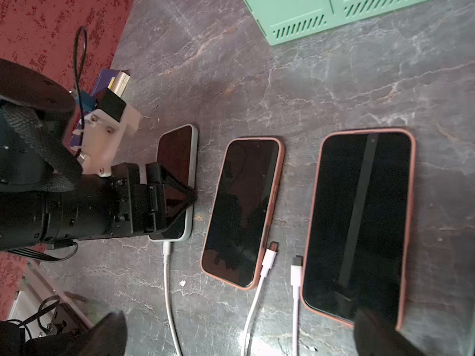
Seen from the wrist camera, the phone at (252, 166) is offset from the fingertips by 15 mm to the right.
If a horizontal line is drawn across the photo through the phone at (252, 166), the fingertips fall below it.
